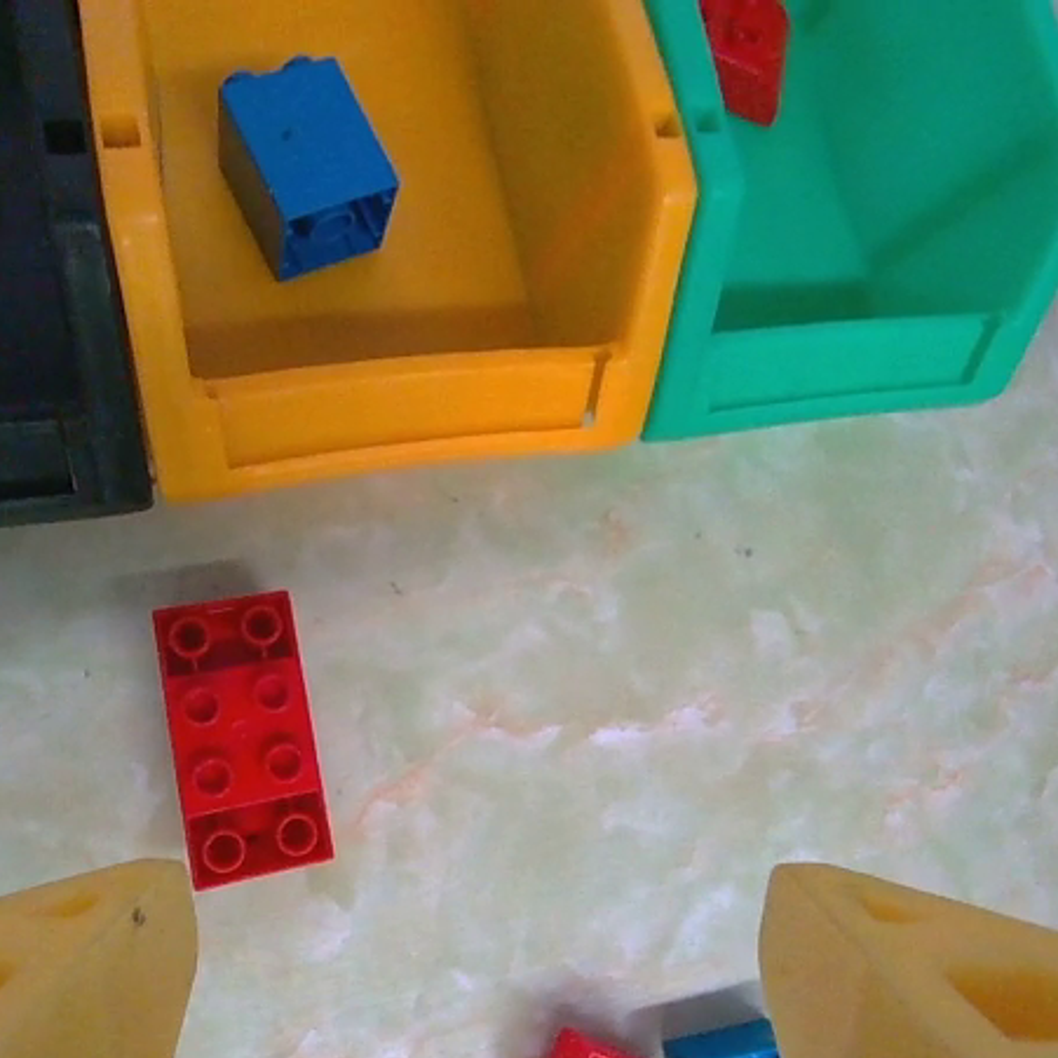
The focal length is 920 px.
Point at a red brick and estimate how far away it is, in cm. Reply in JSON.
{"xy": [242, 737], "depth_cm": 21.0}
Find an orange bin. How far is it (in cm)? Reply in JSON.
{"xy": [423, 414], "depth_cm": 21.6}
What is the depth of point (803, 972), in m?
0.083
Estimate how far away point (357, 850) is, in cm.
23.1
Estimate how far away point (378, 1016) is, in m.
0.224
